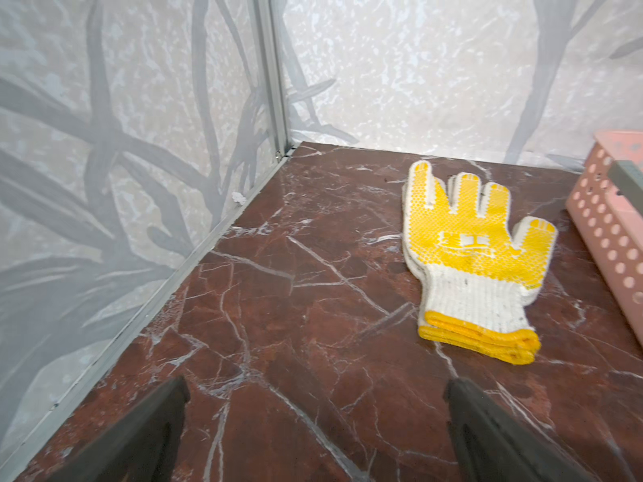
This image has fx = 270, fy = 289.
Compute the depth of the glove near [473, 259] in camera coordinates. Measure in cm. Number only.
25.6
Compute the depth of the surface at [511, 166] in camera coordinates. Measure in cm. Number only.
39.6
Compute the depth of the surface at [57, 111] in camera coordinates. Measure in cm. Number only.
21.3
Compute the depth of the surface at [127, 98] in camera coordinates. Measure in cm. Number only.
26.1
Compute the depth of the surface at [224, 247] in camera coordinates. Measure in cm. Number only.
30.6
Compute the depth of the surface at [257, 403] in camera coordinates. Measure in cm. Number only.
19.4
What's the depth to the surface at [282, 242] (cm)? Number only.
30.8
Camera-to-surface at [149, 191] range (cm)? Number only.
29.9
